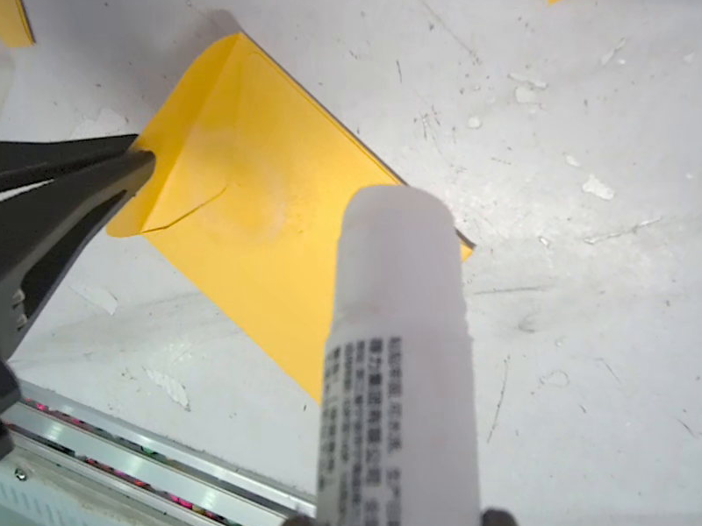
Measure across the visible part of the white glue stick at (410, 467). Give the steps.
Real span ~ 2.2 cm
Opposite edges: (319, 467), (476, 467)
Span in pixels = 476 - 319 = 157 px
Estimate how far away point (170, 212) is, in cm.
25.6
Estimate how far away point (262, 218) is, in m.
0.24
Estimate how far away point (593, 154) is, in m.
0.18
